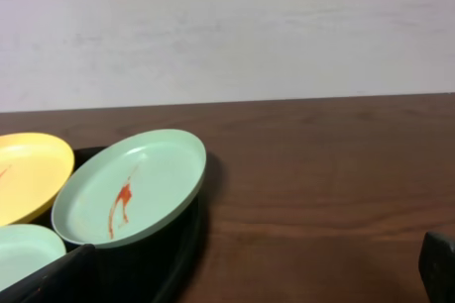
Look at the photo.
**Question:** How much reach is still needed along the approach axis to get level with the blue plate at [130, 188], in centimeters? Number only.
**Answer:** 25.5

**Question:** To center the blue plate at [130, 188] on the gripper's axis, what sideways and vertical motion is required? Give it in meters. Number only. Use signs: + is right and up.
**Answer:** (-0.145, -0.132)

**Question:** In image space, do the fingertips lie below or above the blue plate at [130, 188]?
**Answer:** below

